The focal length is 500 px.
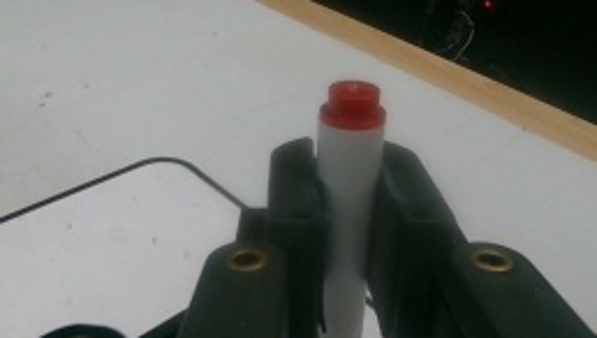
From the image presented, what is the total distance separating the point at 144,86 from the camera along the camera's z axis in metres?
0.325

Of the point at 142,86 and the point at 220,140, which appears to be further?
the point at 142,86

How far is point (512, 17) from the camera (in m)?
1.714

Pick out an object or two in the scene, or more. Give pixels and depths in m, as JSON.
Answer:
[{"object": "marker", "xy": [345, 239], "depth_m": 0.092}]

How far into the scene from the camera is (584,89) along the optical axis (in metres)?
1.548

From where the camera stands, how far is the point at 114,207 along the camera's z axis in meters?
0.226

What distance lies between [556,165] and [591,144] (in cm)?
8.6

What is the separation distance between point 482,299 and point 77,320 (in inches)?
6.19

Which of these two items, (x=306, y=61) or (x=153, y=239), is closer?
(x=153, y=239)

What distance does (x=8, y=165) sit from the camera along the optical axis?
0.804 feet

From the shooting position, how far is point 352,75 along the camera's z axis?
374 millimetres

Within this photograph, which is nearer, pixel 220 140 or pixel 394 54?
pixel 220 140

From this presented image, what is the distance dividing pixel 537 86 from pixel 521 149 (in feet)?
5.068

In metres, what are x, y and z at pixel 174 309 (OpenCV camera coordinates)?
(-0.046, 0.052, 0.186)

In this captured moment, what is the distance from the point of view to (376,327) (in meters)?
0.190

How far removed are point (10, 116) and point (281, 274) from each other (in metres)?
0.267

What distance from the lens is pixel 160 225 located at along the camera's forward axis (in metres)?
0.220

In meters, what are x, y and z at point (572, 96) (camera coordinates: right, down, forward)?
(0.868, -0.231, 1.587)
